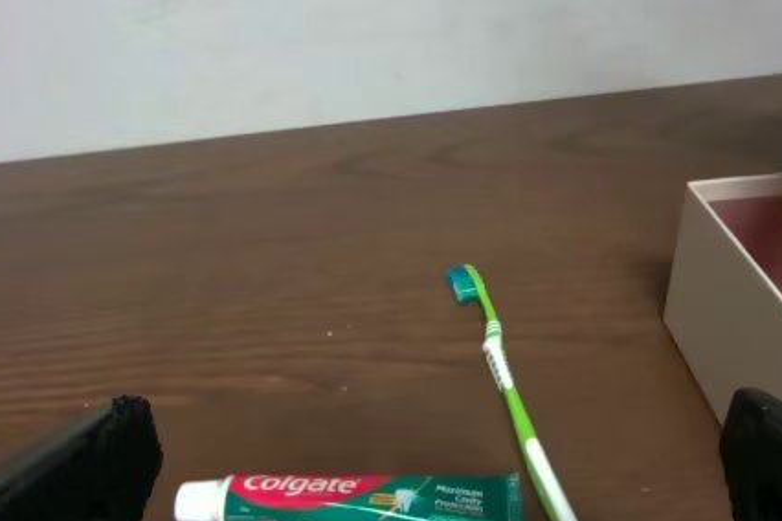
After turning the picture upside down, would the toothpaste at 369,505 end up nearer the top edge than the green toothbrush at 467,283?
yes
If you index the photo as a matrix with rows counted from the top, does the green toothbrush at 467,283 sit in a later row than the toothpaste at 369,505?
no
